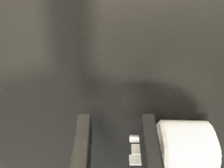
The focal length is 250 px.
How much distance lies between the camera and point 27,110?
0.150 m

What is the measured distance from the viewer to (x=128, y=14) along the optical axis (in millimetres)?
104

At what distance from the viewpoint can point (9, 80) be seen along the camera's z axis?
13.2 cm

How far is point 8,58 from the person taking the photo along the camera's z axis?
121mm

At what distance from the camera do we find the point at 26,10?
0.337ft

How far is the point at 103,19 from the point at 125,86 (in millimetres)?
43

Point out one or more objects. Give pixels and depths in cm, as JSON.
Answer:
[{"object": "plug", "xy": [184, 149], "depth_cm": 13.5}]

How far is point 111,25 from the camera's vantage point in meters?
0.108

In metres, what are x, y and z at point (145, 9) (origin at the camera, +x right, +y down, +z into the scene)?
(0.014, -0.031, 0.103)

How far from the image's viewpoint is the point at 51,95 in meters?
0.141

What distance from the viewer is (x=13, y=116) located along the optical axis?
0.508 feet

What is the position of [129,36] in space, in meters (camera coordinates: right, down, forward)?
(0.008, -0.021, 0.113)
